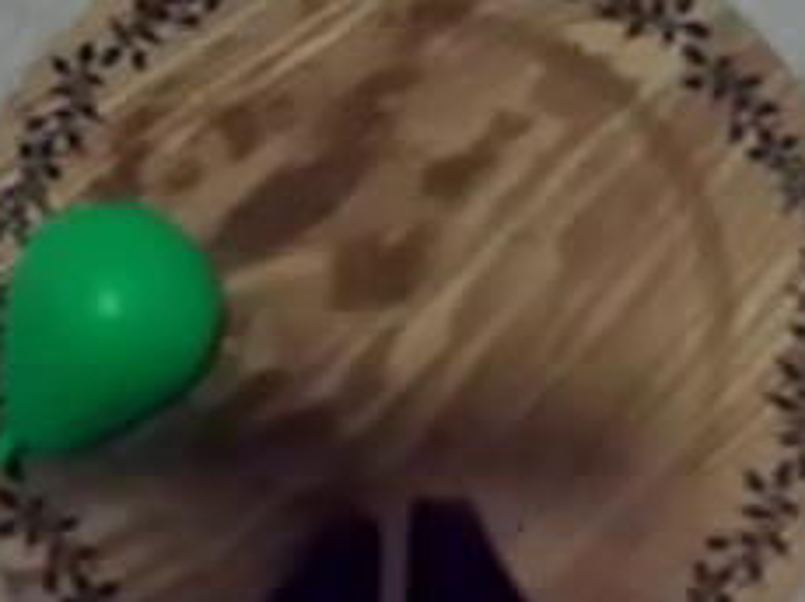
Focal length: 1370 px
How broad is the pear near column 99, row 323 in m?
The width across the pear near column 99, row 323 works out to 0.07 m.
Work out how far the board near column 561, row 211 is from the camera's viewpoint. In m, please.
The z-distance from the camera to the board near column 561, row 211 is 0.45 m.
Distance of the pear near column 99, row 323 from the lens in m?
The pear near column 99, row 323 is at a depth of 0.39 m.
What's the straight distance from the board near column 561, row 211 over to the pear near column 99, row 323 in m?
Going straight from the board near column 561, row 211 to the pear near column 99, row 323 covers 0.16 m.
